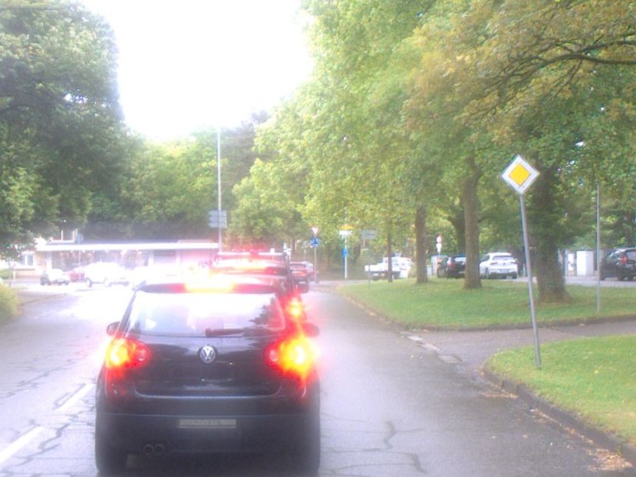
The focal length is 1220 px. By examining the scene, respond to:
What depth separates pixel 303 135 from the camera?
4795cm

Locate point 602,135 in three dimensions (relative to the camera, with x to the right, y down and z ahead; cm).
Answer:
(671, -230, 2899)

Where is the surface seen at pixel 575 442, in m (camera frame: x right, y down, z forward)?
(2.41, 1.83, 11.42)

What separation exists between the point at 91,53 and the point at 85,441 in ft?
81.9

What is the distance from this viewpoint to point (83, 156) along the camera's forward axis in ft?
135

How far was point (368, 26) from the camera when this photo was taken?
3306 centimetres

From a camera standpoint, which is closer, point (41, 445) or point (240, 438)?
point (240, 438)

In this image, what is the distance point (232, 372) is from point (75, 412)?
5.08 m

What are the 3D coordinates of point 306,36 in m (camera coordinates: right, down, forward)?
(-0.48, -7.83, 49.96)

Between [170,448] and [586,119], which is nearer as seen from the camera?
[170,448]

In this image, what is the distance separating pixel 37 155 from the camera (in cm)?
4221

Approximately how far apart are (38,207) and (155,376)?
58640 millimetres

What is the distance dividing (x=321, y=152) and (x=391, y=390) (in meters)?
32.0

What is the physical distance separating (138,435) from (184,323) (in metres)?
0.99

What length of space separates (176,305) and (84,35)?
2799cm

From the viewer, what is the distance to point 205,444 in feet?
28.4

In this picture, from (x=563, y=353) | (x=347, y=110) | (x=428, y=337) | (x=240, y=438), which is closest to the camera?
(x=240, y=438)

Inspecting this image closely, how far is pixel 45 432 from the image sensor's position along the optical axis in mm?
11509

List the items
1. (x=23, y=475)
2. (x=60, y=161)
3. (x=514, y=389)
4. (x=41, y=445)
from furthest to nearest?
(x=60, y=161) > (x=514, y=389) > (x=41, y=445) > (x=23, y=475)

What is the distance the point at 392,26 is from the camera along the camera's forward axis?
32688 millimetres

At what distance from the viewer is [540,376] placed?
52.3 ft

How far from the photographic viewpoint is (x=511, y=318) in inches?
1153

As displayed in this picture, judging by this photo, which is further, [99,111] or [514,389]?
[99,111]
